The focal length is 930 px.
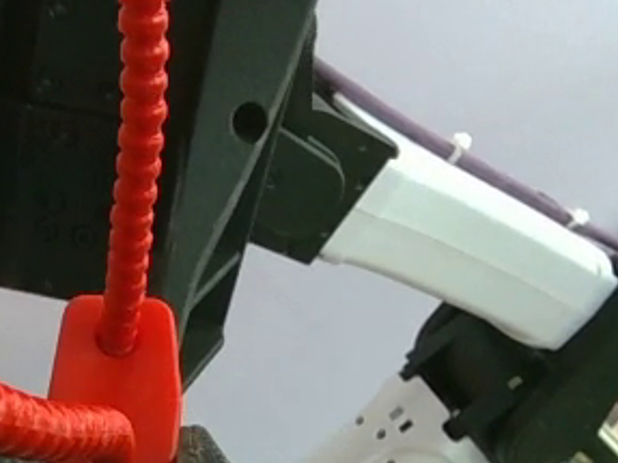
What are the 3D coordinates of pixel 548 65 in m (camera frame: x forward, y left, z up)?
(0.831, -0.189, 0.133)

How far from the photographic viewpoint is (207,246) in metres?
0.192

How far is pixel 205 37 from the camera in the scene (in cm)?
20.6

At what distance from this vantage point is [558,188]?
2.885 ft

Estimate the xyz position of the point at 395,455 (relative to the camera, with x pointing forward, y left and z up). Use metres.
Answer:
(0.524, -0.046, -0.124)

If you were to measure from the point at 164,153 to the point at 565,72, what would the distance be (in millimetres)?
687

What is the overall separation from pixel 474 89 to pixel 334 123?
50.0cm

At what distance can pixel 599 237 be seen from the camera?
518mm

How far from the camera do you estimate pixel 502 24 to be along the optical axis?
806 mm

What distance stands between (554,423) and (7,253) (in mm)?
353

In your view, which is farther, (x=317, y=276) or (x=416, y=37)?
(x=317, y=276)

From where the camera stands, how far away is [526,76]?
82.9 centimetres

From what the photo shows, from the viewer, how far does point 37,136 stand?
8.75 inches

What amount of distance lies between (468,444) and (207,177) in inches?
14.10

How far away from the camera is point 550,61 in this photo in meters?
0.830

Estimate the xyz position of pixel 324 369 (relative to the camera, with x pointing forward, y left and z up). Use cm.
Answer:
(88.9, -1.1, -13.0)

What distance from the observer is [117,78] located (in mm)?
220

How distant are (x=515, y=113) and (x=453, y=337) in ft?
1.162

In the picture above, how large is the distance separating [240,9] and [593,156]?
0.717 metres
